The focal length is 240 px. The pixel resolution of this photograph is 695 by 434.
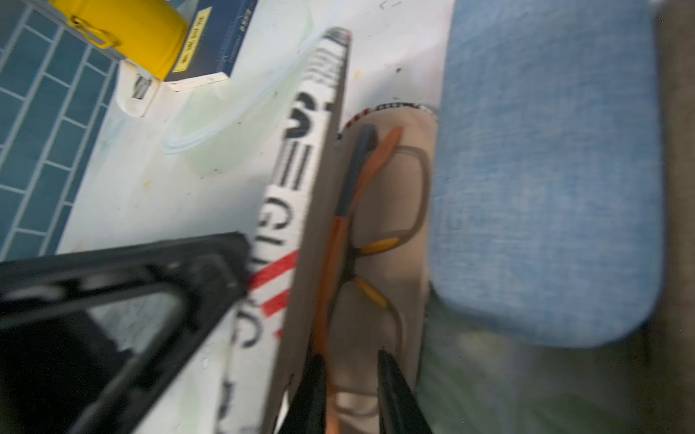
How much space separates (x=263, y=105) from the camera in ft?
0.752

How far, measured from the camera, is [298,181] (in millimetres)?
62

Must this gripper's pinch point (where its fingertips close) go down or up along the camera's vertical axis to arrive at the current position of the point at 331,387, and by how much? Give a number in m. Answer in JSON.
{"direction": "down", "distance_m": 0.022}

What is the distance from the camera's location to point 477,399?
9.9cm

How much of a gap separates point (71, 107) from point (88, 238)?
1.012ft

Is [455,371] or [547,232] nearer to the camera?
[547,232]

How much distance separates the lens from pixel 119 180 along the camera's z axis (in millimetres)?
364

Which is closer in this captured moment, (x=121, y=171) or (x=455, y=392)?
(x=455, y=392)

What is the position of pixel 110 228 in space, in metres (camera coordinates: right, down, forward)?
(-0.326, 0.007, 0.335)

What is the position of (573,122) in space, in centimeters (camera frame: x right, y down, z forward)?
(5.9, -2.4, 6.4)

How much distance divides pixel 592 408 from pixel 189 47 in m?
0.463

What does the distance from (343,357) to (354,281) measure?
3.4cm

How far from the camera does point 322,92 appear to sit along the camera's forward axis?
0.067 metres

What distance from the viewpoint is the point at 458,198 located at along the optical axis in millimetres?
80

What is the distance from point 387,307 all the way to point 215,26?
0.364 m

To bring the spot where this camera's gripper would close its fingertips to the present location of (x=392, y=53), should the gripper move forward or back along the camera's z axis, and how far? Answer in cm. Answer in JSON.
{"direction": "forward", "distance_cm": 7.3}

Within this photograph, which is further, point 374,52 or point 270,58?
point 270,58

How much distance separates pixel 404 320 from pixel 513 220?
66 millimetres

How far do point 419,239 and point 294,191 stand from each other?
7.6 centimetres

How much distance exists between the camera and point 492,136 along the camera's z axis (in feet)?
0.247

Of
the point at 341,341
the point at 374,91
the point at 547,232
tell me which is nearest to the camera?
the point at 547,232

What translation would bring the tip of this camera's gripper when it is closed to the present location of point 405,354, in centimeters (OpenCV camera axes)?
(2.6, 0.5, 1.5)

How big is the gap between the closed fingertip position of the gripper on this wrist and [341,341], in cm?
2.6

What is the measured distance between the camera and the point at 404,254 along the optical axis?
0.394 feet

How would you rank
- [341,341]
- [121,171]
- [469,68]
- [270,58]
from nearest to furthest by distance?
[469,68] < [341,341] < [270,58] < [121,171]

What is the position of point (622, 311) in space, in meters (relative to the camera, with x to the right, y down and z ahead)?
(0.065, 0.020, 0.057)

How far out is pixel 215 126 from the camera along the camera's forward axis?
0.262 meters
